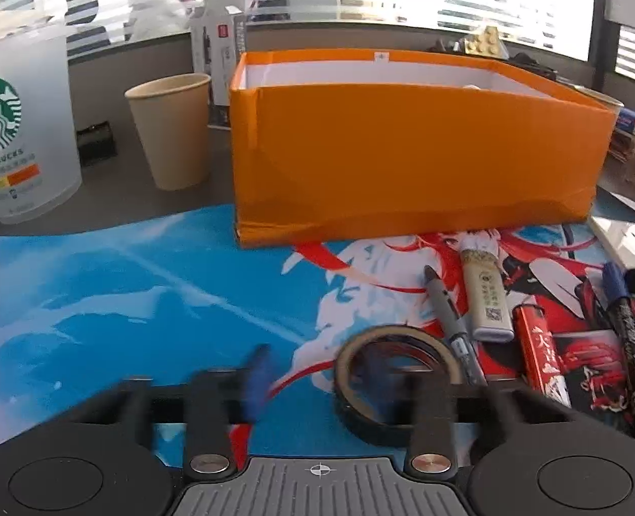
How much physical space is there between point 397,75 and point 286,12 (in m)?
0.191

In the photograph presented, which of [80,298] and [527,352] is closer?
[527,352]

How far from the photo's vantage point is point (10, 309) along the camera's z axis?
189 millimetres

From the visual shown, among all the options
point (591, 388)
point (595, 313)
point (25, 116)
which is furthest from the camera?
point (25, 116)

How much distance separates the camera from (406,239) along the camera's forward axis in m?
0.247

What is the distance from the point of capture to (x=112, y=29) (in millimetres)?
375

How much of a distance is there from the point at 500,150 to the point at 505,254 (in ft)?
0.230

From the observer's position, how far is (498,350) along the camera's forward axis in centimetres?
17.1

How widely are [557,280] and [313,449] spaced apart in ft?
0.613

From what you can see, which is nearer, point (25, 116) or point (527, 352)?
point (527, 352)

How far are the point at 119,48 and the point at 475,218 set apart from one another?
46.5 centimetres

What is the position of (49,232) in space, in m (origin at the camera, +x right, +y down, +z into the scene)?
(-0.234, -0.022, 0.269)

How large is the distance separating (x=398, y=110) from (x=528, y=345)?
0.141 meters

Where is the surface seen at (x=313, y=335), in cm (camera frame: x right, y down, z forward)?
(-0.2, 3.8, 18.3)

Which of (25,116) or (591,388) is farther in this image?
(25,116)

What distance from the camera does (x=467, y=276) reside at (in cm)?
20.5

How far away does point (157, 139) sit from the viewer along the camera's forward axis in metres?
0.285

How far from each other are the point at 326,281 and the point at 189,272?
84 mm

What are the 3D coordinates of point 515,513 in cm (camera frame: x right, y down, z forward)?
(3.1, 4.0, 4.3)

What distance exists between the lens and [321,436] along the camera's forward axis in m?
0.140

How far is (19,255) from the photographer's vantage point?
0.226 meters

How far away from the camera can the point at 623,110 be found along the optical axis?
430mm

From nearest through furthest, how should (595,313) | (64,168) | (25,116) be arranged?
1. (595,313)
2. (25,116)
3. (64,168)
